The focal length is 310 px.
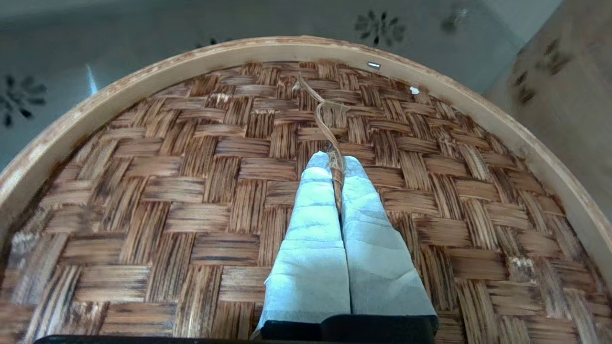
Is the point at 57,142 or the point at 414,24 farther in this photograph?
the point at 414,24

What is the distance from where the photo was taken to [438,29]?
0.565 meters

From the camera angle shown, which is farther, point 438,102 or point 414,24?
point 414,24

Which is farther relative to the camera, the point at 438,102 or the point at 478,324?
the point at 438,102

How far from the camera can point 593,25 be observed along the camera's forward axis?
0.642 ft

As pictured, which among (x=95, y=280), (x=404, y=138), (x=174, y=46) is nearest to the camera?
(x=95, y=280)

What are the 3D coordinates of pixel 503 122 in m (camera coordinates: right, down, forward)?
(0.110, -0.030, 0.172)

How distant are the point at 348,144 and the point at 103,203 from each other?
115 millimetres

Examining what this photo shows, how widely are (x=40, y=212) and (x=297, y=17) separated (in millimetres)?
506

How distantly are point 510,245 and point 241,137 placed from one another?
0.437 ft

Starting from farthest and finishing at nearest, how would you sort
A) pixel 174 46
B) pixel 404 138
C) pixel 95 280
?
pixel 174 46 > pixel 404 138 > pixel 95 280

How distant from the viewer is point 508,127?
17.0 centimetres

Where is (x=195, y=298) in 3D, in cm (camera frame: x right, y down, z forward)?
(-4.0, 4.4, 11.2)

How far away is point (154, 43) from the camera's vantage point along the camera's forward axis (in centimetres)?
47.8

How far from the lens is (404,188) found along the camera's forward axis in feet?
0.485

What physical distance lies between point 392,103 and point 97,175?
0.156m

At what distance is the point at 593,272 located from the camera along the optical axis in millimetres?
134

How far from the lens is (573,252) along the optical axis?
0.136 metres

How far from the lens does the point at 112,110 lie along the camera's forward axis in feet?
0.516

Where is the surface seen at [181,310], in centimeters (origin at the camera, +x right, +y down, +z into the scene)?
(-4.4, 4.8, 10.9)

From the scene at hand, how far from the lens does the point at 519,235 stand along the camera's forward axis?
13.7 centimetres

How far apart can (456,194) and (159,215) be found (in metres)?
0.134

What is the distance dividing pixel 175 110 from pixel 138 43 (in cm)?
40.2
